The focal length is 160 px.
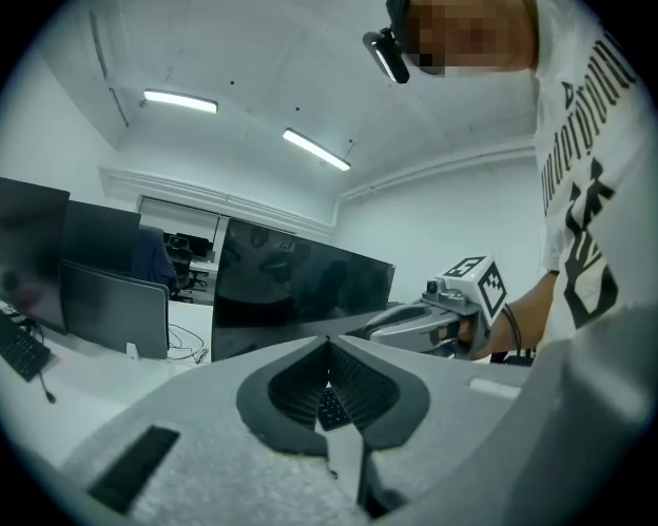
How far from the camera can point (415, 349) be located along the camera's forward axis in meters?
0.146

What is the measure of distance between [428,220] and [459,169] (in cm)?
100.0

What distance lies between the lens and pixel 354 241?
3.549 meters

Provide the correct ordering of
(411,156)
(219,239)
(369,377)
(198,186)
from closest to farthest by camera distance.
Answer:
1. (369,377)
2. (198,186)
3. (411,156)
4. (219,239)

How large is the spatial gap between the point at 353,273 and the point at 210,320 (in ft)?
2.637

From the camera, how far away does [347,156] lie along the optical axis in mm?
2800

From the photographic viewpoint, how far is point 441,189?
6.909 feet

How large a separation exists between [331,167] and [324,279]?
3501 millimetres

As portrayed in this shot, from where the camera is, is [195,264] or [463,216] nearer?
[463,216]

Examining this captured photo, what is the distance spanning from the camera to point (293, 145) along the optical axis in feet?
8.742

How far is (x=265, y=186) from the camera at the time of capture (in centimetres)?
303.1

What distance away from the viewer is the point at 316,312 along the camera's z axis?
1.423 feet

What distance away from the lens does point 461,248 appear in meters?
1.819

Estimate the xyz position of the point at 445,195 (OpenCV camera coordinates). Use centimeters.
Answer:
(182.6, -104.4, 204.8)

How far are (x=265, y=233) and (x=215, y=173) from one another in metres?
3.422

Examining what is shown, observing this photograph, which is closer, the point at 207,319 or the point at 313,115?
the point at 207,319

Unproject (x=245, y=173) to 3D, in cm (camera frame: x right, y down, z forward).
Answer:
(-172.4, -184.2, 276.8)

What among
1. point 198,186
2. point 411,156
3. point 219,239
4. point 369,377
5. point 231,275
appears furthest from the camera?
point 219,239

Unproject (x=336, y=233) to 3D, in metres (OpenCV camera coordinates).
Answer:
(0.208, -0.779, 4.122)

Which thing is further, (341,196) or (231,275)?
(341,196)

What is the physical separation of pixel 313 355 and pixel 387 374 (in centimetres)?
4.7

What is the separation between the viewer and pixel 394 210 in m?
2.805

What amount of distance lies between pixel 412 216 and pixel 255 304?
9.319ft
